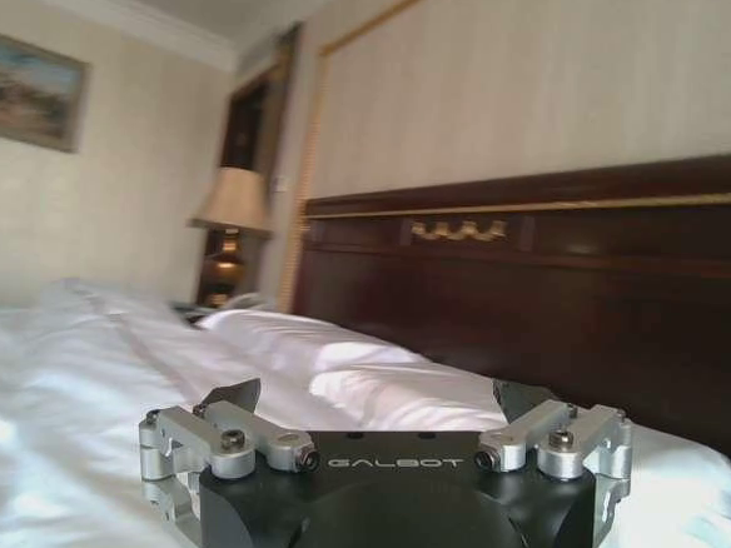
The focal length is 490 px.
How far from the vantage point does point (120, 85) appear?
3.25 metres

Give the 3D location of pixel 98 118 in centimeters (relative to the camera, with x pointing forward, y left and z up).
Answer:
(319.3, 176.8, 103.2)

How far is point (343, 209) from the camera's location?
1921 millimetres

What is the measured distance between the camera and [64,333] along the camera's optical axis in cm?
71.7

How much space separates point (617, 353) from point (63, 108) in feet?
11.25

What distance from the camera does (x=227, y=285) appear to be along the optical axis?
96.30 inches

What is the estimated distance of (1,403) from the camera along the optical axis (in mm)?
611

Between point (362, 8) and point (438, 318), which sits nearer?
point (438, 318)

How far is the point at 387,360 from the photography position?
138.9 cm

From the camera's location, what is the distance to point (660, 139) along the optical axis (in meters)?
1.04

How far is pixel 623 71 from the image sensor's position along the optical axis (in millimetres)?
1122

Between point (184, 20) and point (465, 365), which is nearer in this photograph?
point (465, 365)

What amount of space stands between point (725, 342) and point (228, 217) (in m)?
2.01

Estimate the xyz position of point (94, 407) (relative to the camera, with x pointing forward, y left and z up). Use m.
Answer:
(0.633, 0.356, -0.176)

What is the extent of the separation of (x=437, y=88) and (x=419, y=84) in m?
0.11

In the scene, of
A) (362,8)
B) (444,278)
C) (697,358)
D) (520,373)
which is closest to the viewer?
(697,358)

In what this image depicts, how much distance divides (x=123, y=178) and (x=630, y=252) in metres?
3.24

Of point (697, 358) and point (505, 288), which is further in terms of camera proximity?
point (505, 288)

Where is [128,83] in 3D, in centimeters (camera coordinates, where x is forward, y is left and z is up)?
(327.9, 160.8, 129.6)

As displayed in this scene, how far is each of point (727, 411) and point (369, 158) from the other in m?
1.42

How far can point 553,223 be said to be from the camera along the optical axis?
1.16 m

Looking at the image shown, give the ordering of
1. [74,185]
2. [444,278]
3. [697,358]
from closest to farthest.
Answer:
1. [697,358]
2. [444,278]
3. [74,185]

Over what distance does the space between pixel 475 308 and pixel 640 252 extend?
44.6 centimetres
